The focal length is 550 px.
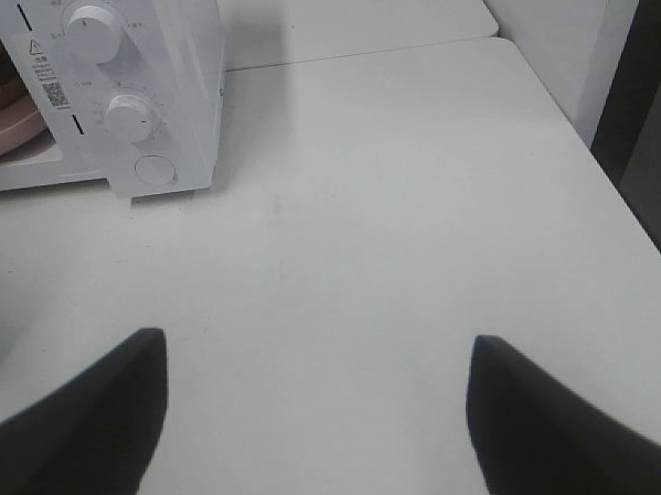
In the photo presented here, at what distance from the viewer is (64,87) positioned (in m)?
0.425

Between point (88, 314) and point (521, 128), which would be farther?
point (521, 128)

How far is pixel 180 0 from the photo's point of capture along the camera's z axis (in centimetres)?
45.6

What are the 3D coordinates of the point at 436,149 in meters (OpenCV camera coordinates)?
(0.106, -0.099, 0.553)

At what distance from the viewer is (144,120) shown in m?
0.437

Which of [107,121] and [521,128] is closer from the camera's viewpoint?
[107,121]

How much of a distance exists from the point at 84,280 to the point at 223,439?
0.661 ft

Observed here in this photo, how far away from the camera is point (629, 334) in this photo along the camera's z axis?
40.3cm

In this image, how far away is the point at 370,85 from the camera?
0.636m

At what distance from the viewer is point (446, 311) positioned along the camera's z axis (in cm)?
42.8

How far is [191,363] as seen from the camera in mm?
417

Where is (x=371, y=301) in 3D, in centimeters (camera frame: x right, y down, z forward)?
(3.2, 4.3, 44.0)

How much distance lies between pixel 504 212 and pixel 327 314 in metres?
0.186

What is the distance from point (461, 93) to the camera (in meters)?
0.611

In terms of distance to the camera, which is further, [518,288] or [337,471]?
[518,288]

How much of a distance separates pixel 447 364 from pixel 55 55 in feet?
1.197

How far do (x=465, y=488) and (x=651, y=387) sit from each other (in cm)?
14.5
